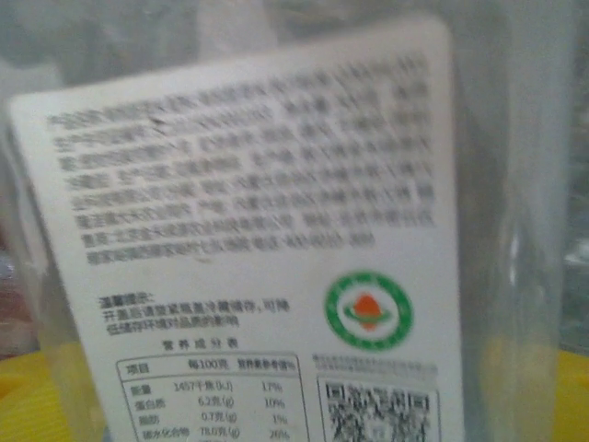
Calculate the distance from point x=0, y=206 to point x=476, y=28.
[a] 0.151m [b] 0.277m
Answer: [a]
Calculate the distance from point x=213, y=29 to point x=436, y=116.
[a] 0.063m [b] 0.040m
Answer: [a]
Calculate the distance from point x=236, y=108 to point x=15, y=87.
[a] 0.146m [b] 0.073m
Answer: [b]
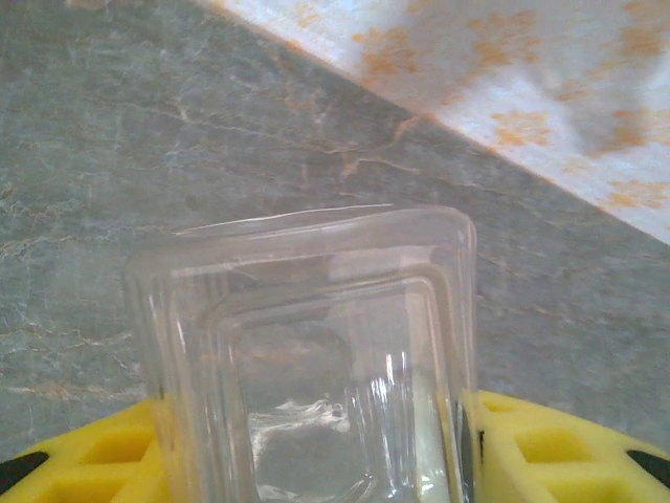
Calculate the distance from point x=499, y=213 to point x=621, y=420.
[a] 0.220m [b] 0.116m
Answer: [a]
Calculate the distance from point x=194, y=184 to point x=647, y=84.
[a] 0.196m [b] 0.113m [c] 0.593m [d] 0.341m
Answer: [d]
Calculate the distance from point x=619, y=30 to point x=160, y=192.
[a] 0.332m [b] 0.667m
Answer: [a]
